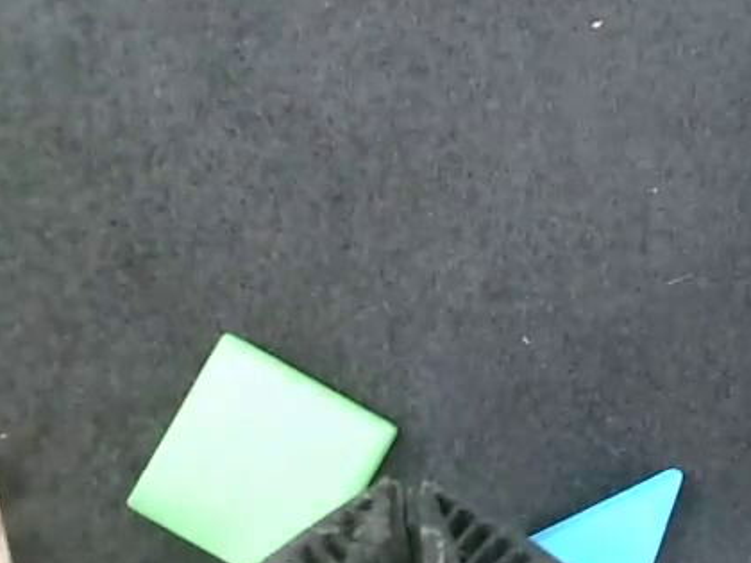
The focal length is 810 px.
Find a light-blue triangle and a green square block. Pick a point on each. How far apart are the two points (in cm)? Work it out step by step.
Light-blue triangle: pixel (612, 542), depth ≈ 14.2 cm
Green square block: pixel (265, 449), depth ≈ 14.3 cm
Gap in the image plane ≈ 6.3 cm
Depth gap = 14.3 − 14.2 = 0.1 cm
Distance = √(gap in the image plane² + depth gap²) = √(6.3² + 0.1²) = 6.3 cm
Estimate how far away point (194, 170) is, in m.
0.15
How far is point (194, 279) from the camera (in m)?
0.15
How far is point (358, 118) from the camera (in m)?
0.15
